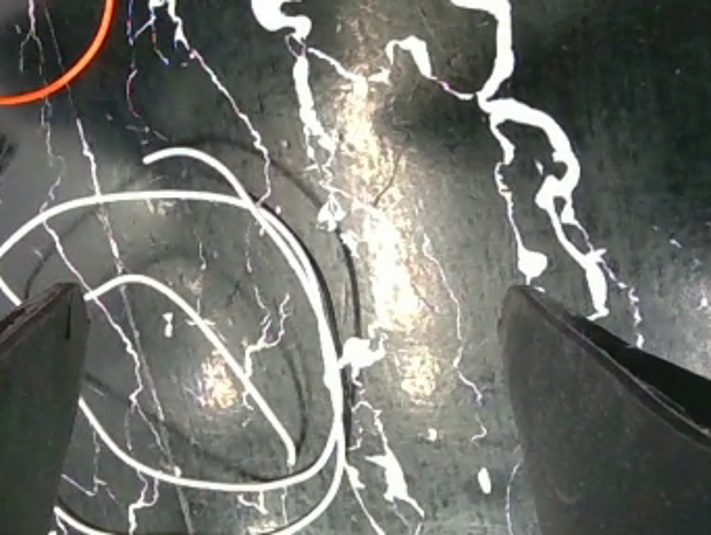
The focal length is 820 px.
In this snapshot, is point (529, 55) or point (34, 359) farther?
point (529, 55)

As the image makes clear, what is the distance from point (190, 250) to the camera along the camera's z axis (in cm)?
24.0

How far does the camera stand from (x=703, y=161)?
18.2cm

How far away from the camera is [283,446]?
0.254 metres

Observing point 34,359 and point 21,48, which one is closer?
point 34,359

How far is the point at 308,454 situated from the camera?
25.2cm

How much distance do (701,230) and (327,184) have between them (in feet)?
0.298

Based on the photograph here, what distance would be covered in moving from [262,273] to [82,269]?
0.066m

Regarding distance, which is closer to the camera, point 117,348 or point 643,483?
point 643,483

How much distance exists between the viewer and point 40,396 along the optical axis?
12.2cm

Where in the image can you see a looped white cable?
(202, 483)

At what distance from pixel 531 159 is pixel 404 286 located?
48mm

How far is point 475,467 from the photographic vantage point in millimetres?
232

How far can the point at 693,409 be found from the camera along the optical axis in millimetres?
93

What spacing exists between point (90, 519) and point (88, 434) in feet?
0.124

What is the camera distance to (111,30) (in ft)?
0.730

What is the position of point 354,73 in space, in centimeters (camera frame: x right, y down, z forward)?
(0.0, -4.9, 20.3)

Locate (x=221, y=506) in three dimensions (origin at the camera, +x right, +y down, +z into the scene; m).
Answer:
(-0.045, 0.079, 0.273)
